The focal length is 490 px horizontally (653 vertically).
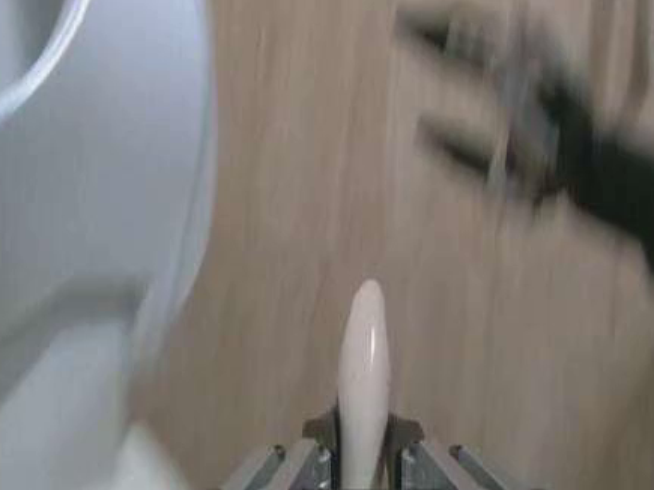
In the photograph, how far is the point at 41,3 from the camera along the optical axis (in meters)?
0.238

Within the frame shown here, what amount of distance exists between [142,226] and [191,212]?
0.038 meters

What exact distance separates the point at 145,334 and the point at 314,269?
1.047 feet

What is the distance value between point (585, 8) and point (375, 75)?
22.7 cm

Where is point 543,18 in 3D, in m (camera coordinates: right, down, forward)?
(0.235, -0.183, 0.525)

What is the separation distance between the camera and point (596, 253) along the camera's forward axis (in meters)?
0.487

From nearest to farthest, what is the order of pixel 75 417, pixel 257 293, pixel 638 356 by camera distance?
pixel 75 417 → pixel 638 356 → pixel 257 293

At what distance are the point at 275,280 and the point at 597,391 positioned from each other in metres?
0.365

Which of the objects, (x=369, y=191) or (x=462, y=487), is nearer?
(x=462, y=487)

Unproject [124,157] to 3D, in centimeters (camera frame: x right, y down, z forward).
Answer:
(-10.2, -3.3, 25.0)

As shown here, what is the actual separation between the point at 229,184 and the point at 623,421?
486 mm

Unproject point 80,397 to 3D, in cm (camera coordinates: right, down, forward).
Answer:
(-12.2, 5.7, 24.0)

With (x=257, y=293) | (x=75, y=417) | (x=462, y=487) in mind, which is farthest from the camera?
(x=257, y=293)

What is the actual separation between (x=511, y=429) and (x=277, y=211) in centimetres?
32.6

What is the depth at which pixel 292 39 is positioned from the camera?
0.606m

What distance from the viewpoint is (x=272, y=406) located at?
58.2 centimetres

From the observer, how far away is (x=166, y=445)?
622 mm

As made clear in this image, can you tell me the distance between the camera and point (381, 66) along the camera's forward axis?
0.569 metres

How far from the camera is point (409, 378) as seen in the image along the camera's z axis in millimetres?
534

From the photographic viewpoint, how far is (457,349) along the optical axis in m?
0.520

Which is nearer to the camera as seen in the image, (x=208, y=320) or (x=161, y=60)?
(x=161, y=60)

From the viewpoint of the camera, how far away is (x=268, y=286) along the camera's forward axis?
0.593m
